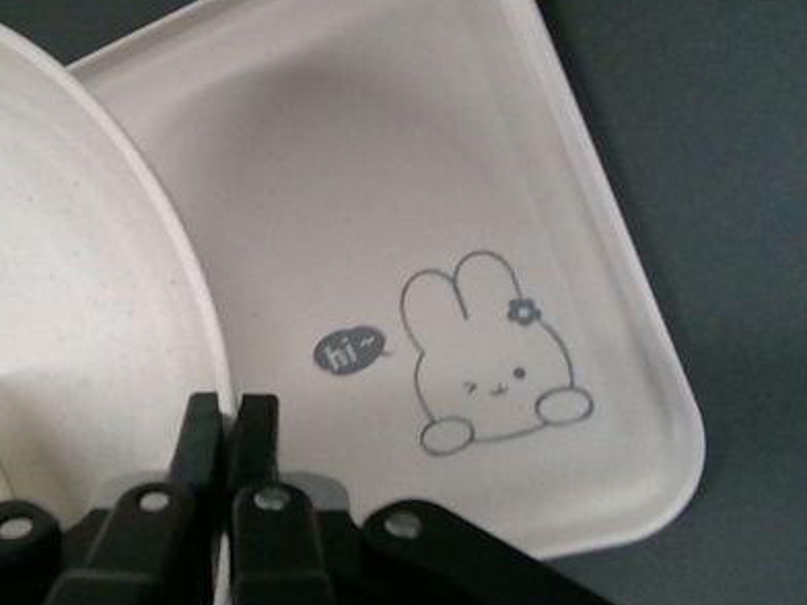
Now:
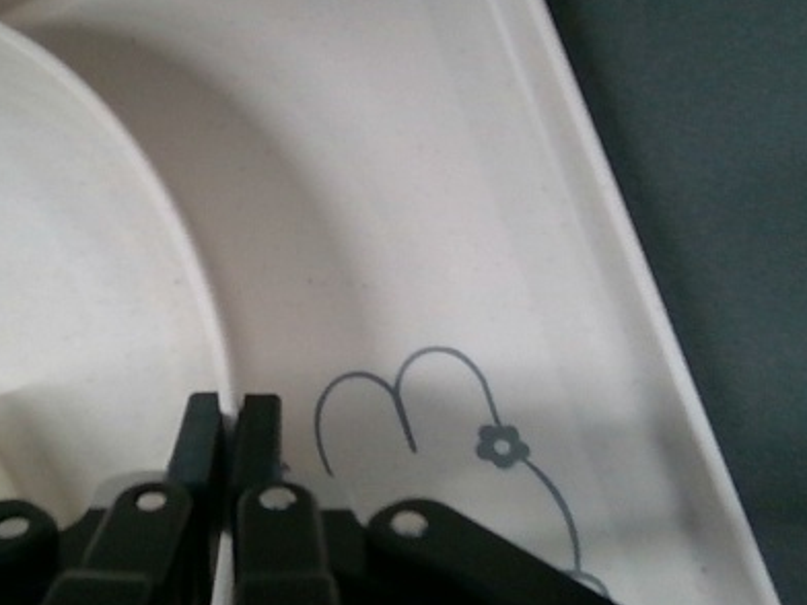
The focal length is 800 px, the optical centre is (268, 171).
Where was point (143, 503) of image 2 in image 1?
on the gripper
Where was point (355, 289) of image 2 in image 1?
[426, 216]
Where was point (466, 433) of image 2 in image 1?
[500, 305]
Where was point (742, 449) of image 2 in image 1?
[671, 306]
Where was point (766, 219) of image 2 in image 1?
[685, 164]
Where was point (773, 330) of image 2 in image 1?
[689, 232]
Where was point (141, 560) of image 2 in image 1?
on the gripper
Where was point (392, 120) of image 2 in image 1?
[448, 107]
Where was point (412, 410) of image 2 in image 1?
[465, 292]
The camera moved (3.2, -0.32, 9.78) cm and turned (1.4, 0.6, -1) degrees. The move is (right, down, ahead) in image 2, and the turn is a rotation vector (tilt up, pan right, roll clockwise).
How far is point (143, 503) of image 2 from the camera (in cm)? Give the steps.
Same point in image 1: it moves with the camera, so can't triangulate
Depth ≈ 11.9 cm
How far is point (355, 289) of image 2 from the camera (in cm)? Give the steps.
Same point in image 1: (426, 216)
Lens distortion: small
With the camera's turn undone = (426, 216) rotated by (-1.4, -0.6, 1) degrees = (417, 238)
Shift in x = 417 - 355 = 62 px
Pixels from centre = 417 - 268 = 149 px
Depth = (focal length · move right - pixels from centre · move ahead) / shift = (800 · 3.2 - 149 · 9.78) / 62 = (2560 - 1457.22) / 62 = 1102.78 / 62 = 17.8 cm
